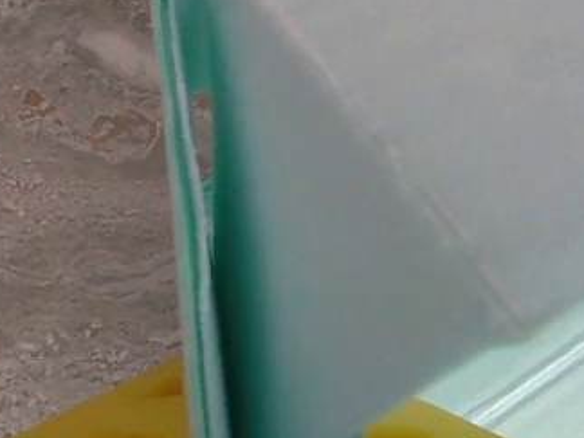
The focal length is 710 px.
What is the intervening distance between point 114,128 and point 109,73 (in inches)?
0.73

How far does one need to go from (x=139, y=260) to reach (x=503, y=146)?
6.51 inches

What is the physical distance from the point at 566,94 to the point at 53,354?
174 millimetres

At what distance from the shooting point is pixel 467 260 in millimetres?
67

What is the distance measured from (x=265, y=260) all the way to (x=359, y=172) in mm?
14

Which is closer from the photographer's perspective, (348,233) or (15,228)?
(348,233)

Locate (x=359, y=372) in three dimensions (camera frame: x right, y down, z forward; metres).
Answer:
(0.006, 0.013, 0.065)

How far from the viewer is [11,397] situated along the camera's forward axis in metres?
0.20

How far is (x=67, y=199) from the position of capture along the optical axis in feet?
0.70

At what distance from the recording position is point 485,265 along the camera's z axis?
0.217ft

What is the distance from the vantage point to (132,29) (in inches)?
8.92

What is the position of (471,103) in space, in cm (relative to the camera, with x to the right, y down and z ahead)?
(1.9, -1.2, 7.5)

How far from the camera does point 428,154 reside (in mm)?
71

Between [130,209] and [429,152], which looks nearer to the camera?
[429,152]

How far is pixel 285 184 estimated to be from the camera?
0.08 m

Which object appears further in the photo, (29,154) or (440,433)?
(29,154)

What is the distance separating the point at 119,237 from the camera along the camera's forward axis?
8.63 inches

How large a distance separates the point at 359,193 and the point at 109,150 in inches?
6.44

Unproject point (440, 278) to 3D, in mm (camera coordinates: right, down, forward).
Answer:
(13, 5, 66)

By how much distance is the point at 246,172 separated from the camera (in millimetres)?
82
